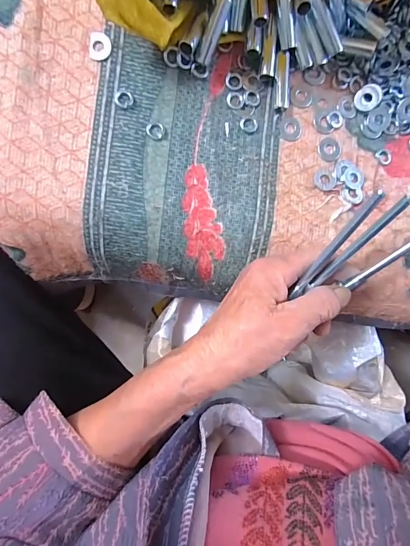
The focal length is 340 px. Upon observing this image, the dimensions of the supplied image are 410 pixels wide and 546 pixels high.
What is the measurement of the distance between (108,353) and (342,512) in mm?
248

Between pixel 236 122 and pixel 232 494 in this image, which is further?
pixel 236 122

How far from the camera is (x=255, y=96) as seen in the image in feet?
0.877

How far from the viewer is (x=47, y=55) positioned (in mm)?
241

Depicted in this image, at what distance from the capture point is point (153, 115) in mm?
255

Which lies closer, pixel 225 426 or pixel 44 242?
pixel 44 242

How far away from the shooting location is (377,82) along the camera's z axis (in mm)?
274

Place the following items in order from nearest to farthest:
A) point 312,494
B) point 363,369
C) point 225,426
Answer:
point 312,494 < point 225,426 < point 363,369

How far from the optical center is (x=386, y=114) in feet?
0.913

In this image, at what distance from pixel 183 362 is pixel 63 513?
0.403 feet

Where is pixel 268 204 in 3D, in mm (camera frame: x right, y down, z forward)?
(49, -53, 265)

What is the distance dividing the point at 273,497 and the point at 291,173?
23.6 cm

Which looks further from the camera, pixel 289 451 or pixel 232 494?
pixel 289 451

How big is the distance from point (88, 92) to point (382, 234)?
0.250 metres

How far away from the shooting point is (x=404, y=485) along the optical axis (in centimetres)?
23.2

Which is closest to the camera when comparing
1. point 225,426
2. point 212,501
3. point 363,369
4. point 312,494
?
point 212,501

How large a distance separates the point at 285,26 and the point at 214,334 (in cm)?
22.8

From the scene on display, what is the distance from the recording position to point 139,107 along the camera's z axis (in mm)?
253

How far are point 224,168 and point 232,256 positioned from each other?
0.068 m

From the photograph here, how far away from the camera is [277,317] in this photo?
0.218m

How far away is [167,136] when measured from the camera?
0.843ft

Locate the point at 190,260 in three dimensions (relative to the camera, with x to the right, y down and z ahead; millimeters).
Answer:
(-11, -10, 272)

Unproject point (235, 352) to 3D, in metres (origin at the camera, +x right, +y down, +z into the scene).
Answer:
(0.019, 0.050, 0.217)
